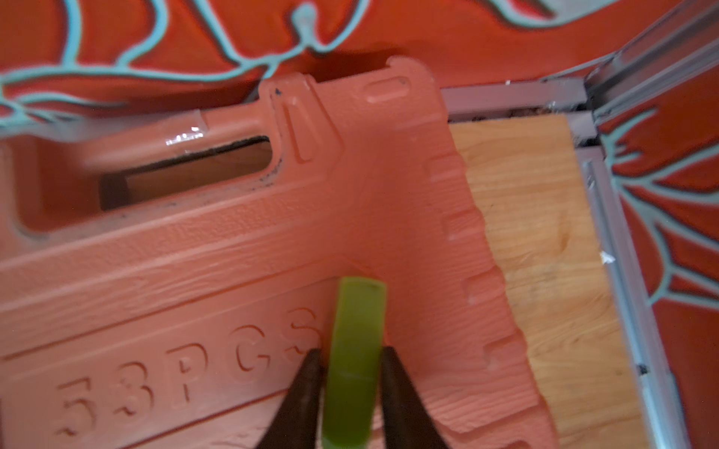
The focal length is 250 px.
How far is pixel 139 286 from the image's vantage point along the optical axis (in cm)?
10.0

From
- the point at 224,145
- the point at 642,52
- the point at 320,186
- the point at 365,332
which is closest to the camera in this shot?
the point at 365,332

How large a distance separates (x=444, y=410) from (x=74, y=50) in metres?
0.247

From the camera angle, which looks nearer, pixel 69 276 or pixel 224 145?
pixel 69 276

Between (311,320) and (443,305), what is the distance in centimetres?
5.5

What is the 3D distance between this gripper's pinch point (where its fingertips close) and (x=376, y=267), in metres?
0.035

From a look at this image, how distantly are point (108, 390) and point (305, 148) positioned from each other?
0.115 m

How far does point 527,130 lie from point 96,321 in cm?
26.2

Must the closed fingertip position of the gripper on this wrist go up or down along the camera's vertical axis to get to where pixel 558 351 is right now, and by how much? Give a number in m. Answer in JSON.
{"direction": "down", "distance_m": 0.028}

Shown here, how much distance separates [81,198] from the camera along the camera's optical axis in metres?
0.124

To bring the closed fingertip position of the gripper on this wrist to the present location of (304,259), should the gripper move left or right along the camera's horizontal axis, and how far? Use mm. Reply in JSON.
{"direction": "left", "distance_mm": 20}

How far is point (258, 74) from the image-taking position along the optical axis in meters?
0.170

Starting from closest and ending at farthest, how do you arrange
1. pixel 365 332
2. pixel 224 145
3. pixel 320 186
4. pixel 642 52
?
pixel 365 332, pixel 320 186, pixel 224 145, pixel 642 52

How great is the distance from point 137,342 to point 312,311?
2.65 inches

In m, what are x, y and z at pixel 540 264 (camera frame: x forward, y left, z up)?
(0.169, -0.127, -0.028)

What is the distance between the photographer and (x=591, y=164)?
207mm

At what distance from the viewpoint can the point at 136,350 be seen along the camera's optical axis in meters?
0.096

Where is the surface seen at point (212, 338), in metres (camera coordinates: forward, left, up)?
(0.099, 0.055, -0.043)

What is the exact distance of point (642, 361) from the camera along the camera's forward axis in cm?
18.8

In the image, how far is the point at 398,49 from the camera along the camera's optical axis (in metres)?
0.165

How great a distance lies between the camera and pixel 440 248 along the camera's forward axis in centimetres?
11.0

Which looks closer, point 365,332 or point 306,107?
point 365,332

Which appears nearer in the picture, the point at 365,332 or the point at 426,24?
the point at 365,332

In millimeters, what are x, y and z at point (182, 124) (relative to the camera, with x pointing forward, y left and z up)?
(130, 87, 46)

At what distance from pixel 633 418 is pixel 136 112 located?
15.18 inches

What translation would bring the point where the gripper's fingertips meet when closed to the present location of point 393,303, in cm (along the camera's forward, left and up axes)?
(0.9, -1.6, 1.8)

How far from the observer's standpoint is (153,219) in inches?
4.08
